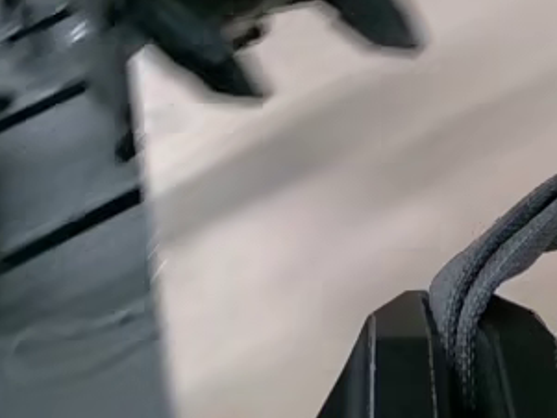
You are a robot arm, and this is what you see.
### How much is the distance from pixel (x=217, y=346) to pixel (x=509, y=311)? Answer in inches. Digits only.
10.4

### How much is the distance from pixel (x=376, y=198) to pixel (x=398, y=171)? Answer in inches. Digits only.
0.9

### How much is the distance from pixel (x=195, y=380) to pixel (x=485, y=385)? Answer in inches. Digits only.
10.4

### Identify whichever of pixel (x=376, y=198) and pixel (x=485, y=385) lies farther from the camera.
pixel (x=376, y=198)

